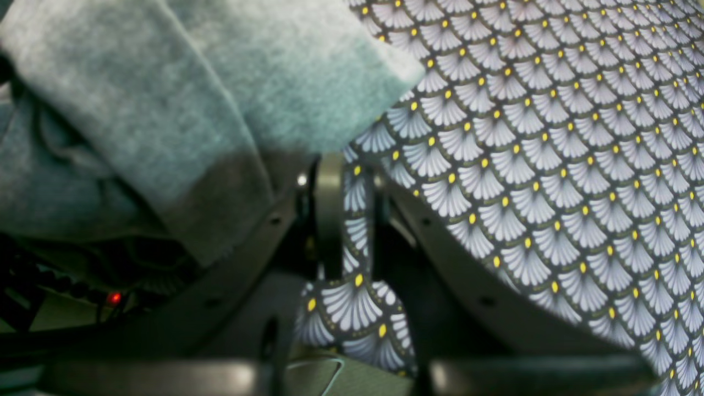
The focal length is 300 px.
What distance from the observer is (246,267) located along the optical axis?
0.07 meters

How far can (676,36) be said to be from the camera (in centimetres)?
26.8

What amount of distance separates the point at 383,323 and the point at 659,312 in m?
0.18

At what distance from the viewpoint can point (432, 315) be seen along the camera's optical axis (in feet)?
0.23

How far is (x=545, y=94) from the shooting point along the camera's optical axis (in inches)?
8.78

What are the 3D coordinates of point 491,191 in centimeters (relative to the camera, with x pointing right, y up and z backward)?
(9.0, 0.5, -19.3)

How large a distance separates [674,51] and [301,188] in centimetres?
36.7

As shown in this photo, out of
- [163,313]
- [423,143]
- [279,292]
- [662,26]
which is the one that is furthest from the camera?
[662,26]

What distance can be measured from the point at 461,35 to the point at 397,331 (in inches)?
8.33

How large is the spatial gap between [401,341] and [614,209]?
17.7 centimetres

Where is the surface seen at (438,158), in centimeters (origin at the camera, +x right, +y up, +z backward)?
(5.6, 2.6, -19.3)

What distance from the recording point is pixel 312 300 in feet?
0.50

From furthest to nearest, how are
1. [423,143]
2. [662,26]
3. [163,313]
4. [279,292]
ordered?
[662,26] > [423,143] > [279,292] > [163,313]

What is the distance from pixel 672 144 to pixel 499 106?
0.15 m

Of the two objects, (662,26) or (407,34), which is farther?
(662,26)

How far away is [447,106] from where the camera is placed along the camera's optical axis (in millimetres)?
206

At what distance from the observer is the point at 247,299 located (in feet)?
0.20

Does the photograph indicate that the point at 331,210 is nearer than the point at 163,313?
No

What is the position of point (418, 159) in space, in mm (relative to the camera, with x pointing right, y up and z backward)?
(42, 25, -190)

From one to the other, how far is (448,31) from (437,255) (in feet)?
0.70

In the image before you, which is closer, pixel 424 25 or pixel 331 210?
pixel 331 210

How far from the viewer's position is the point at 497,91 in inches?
8.50

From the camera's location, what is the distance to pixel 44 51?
97 mm
